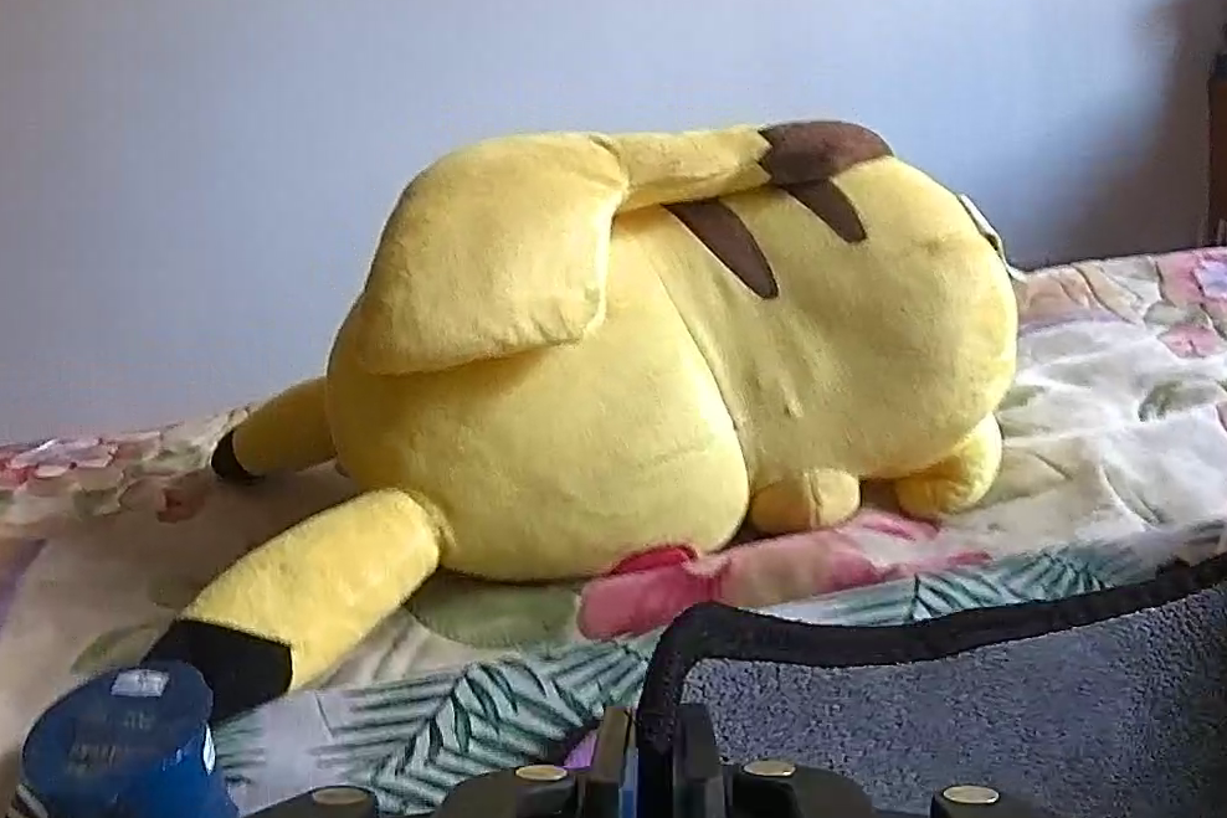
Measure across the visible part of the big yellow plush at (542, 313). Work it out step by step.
Physical span ≈ 21.8 cm
Edges: (494, 139), (612, 563)
Apparent span = √((612 − 494)² + (563 − 139)²) = 440 px
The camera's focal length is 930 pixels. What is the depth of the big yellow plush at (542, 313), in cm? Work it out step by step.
Depth = focal length × physical span / apparent span = 930 × 21.8 / 440 = 46.1 cm
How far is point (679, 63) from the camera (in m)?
1.32
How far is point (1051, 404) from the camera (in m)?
0.61
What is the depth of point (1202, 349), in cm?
69.2
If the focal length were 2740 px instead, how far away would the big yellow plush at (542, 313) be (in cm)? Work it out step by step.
Depth = focal length × physical span / apparent span = 2740 × 21.8 / 440 = 135.8 cm
